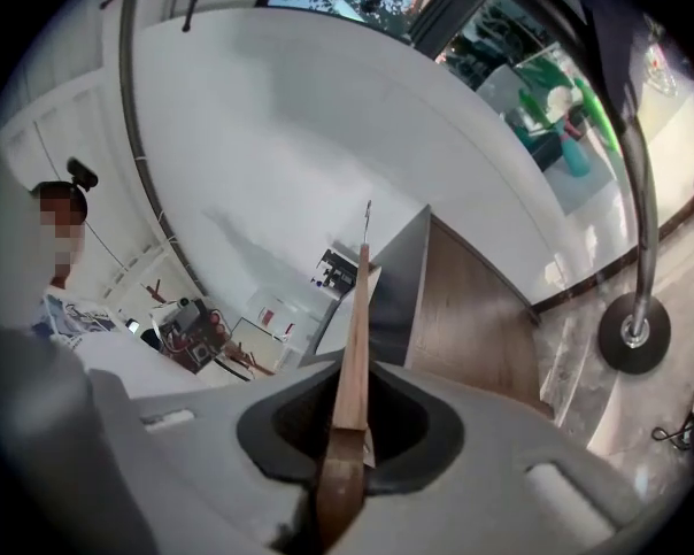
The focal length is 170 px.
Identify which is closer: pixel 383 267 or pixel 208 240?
pixel 383 267

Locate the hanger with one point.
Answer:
[355,348]

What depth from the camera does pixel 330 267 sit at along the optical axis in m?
0.757

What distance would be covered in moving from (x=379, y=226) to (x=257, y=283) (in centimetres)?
126.7

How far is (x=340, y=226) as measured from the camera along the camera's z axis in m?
0.659

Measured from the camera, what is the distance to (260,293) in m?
1.412

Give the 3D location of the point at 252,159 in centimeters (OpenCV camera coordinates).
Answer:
(-37.2, -45.5, 55.0)

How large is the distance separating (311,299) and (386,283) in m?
0.920

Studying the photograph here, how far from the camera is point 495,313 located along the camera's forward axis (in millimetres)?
378

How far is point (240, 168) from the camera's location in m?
0.601

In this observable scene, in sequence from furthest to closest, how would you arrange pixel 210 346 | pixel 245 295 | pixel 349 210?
pixel 245 295 → pixel 349 210 → pixel 210 346

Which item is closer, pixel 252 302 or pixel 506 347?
pixel 506 347

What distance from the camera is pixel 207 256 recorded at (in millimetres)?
1551

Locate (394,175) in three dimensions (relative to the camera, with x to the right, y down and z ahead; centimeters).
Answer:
(13.3, -29.1, 43.8)

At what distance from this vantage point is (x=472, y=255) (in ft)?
1.513

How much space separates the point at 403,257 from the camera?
40.4 cm

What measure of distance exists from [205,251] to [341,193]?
1.674 metres

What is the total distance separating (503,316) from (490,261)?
20.9 cm
